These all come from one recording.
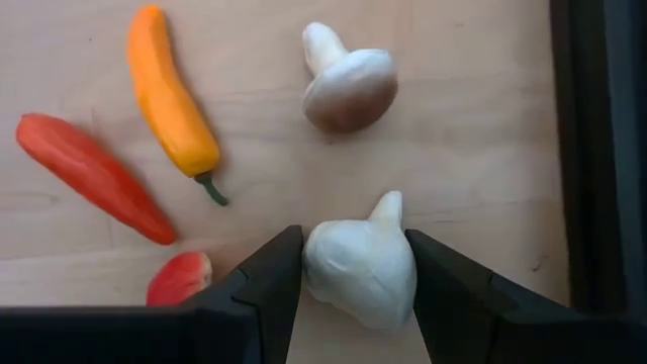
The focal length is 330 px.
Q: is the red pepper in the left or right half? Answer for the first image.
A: left
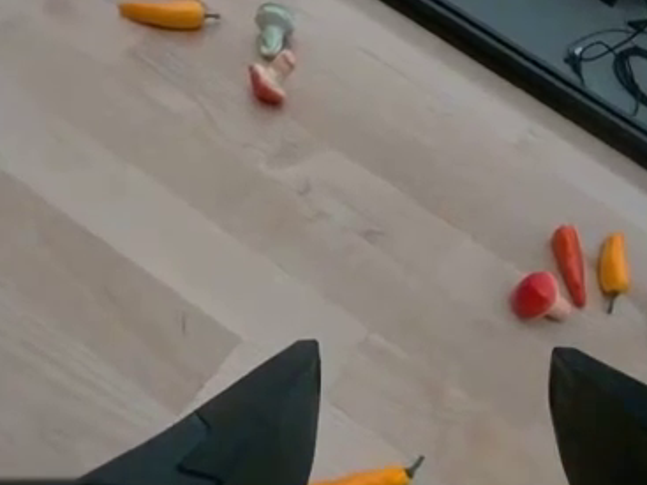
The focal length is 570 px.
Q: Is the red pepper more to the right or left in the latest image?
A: right
